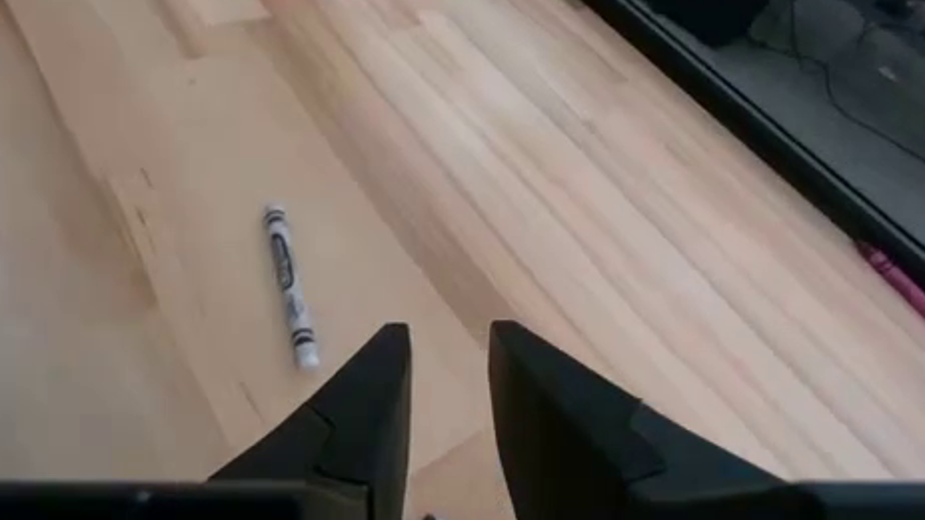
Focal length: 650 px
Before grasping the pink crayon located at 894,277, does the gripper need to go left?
No.
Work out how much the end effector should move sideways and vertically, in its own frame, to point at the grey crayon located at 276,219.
Move 6.5 centimetres left and 4.1 centimetres down.
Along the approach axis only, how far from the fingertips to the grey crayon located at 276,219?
18.2 centimetres forward.
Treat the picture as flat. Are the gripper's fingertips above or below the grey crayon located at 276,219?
In the picture, the gripper's fingertips are below the grey crayon located at 276,219.
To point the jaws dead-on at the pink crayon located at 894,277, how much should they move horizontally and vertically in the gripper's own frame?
Move 28.5 centimetres right and 10.2 centimetres down.
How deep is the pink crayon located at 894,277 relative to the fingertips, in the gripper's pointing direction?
25.4 centimetres.
